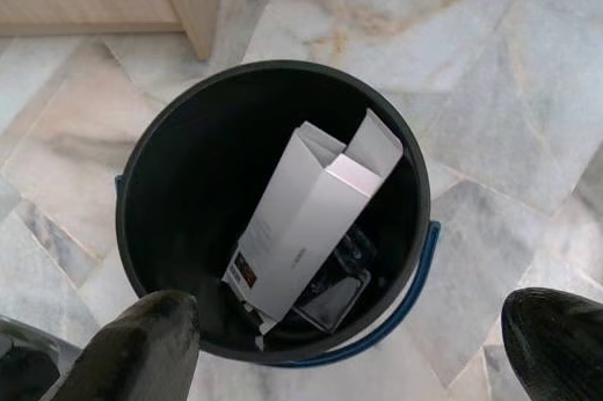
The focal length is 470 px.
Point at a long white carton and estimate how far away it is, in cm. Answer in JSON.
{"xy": [322, 183], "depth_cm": 48.2}
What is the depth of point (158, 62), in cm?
82.0
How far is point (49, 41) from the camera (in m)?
0.866
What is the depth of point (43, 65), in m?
0.856
